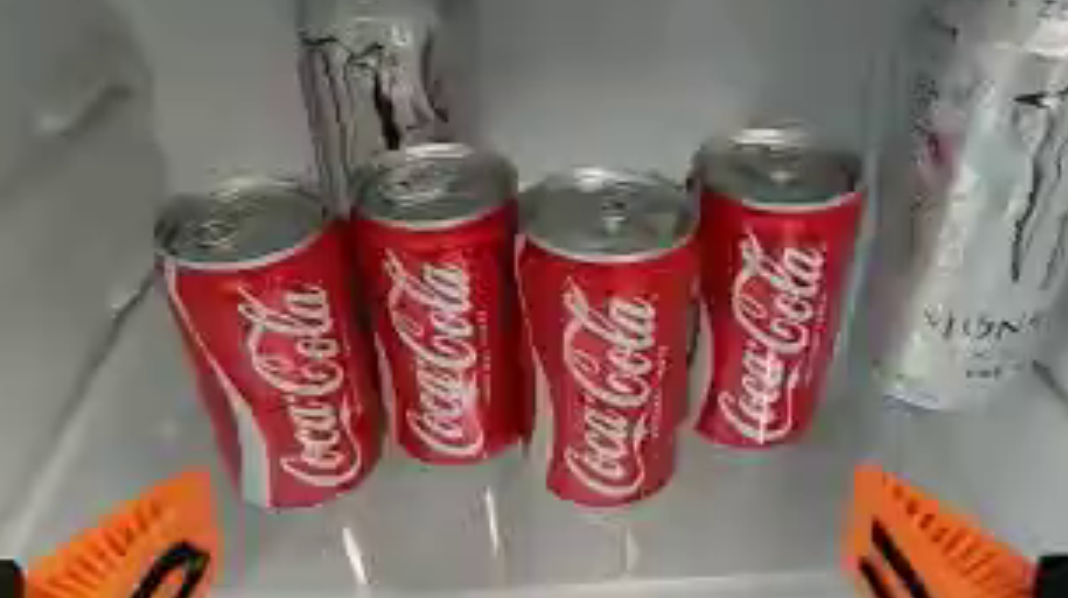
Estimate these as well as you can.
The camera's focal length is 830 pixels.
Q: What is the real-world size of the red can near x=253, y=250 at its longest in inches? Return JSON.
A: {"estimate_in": 4.2}
